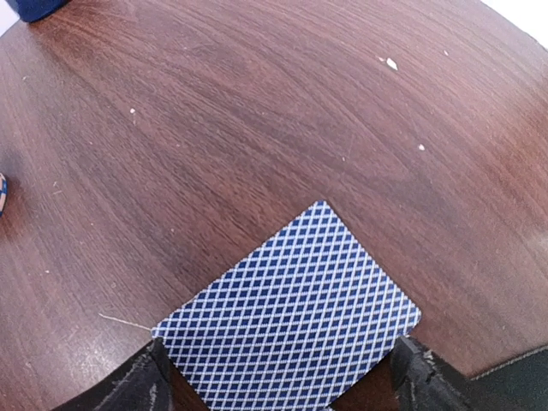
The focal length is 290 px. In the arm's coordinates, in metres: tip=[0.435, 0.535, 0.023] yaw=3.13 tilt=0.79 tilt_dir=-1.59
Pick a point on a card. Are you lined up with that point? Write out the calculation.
Card: pixel (295, 323)
Going straight down, the gripper lands at: (282, 358)
Gap right in the image ~ 0.005 m
Gap up in the image ~ 0.013 m
Image right, in the arm's axes = (cos(yaw), sin(yaw)) = (cos(3.13), sin(3.13)) = (-1.000, 0.012)
Image up, in the arm's axes = (-sin(yaw), cos(yaw)) = (-0.012, -1.000)
Move = gap right * image right + gap up * image up = 0.005 * (-1.000, 0.012) + 0.013 * (-0.012, -1.000) = (-0.005, -0.013) m
Target = tip + move = (0.435, 0.535) + (-0.005, -0.013) = (0.430, 0.522) m
Distance to move = sqrt((-0.005)**2 + (-0.013)**2) = 0.014 m
Lined up (within 0.02 m)? 0.014 < 0.02, so yes
